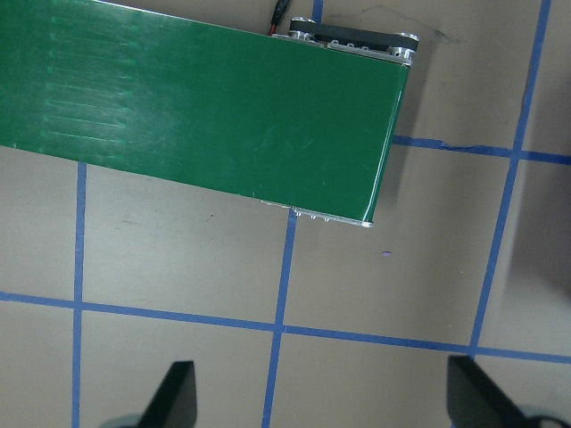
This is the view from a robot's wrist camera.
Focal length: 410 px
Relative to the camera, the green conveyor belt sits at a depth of 0.394 metres.
